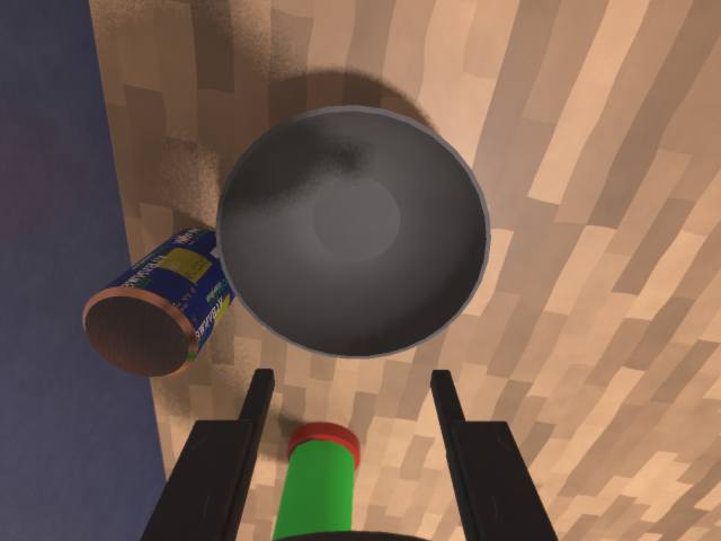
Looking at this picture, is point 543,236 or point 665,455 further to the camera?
point 665,455

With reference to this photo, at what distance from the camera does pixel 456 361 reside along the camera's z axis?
372mm

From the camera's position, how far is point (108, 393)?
0.839 metres

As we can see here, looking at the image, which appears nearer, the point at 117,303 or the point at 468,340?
the point at 117,303

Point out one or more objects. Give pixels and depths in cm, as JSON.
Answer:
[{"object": "can", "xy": [161, 307], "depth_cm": 21.8}, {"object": "bowl", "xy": [353, 232], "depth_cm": 30.4}]

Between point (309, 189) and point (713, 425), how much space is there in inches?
20.55

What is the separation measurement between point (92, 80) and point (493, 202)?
753 millimetres

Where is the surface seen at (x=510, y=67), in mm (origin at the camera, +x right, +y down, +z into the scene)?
(105, -142, 247)

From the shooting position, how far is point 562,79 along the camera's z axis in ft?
0.818

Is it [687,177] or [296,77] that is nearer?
[296,77]

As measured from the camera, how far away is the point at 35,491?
0.662m

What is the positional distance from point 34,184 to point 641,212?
0.802 metres

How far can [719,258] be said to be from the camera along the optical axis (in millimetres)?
309

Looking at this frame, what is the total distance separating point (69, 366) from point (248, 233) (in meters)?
0.687

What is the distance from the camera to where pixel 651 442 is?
1.381 feet

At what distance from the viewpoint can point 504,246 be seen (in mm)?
310

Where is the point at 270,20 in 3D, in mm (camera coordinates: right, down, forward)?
(-61, -169, 239)

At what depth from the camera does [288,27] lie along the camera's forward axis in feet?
0.788
